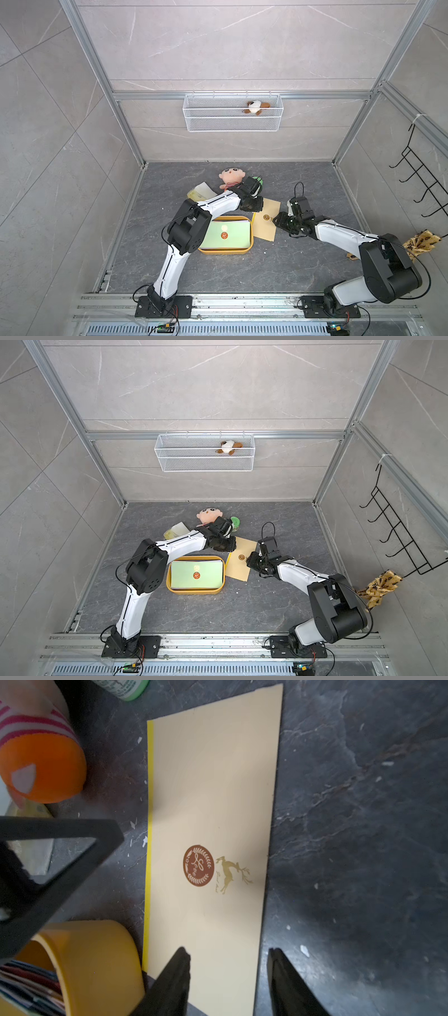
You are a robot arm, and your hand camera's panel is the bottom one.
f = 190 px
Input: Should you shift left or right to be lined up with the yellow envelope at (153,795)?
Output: left
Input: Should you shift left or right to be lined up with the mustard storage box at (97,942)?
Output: left
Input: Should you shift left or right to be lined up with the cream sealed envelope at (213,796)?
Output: left
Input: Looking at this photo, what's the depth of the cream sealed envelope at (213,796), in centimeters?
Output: 13.9 cm
